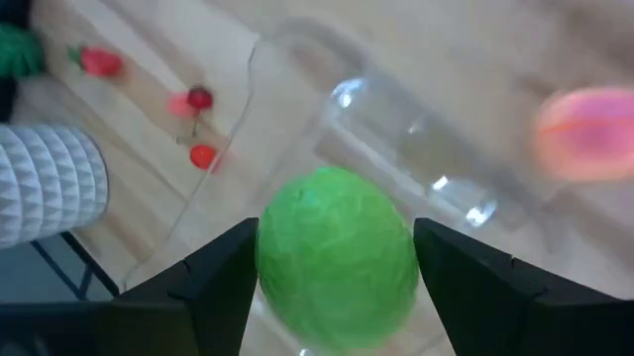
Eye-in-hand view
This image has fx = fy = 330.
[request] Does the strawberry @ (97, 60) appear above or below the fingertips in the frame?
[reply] In the frame, the strawberry @ (97, 60) is above the fingertips.
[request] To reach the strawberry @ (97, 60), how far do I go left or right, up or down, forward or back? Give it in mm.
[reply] Go 239 mm left, 52 mm up and 262 mm forward.
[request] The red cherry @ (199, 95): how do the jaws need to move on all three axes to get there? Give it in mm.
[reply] Shift 116 mm left, 22 mm up and 206 mm forward.
